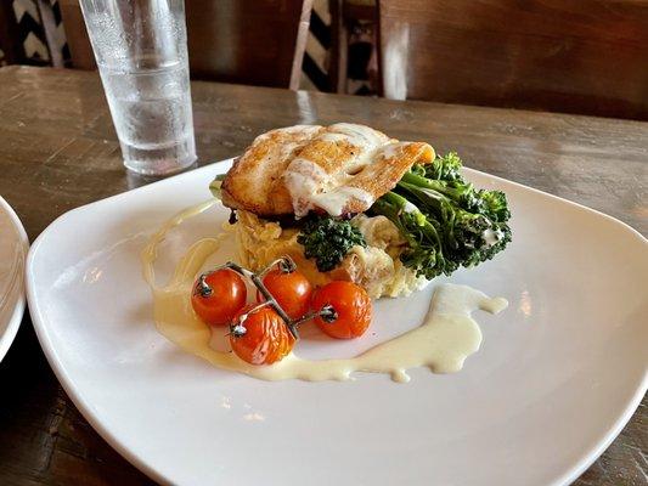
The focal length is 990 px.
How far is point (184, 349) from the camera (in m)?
0.47
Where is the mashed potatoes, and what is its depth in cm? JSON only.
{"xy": [353, 266], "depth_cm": 49.8}
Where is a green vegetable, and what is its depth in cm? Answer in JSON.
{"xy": [445, 219], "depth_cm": 50.6}
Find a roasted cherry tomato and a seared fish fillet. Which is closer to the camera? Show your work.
Roasted cherry tomato: at (260, 337), depth ≈ 44.9 cm
Seared fish fillet: at (319, 169), depth ≈ 51.0 cm
Depths: 44.9 < 51.0
Closer to the camera: roasted cherry tomato
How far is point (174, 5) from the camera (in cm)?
62.4
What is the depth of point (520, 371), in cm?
45.4
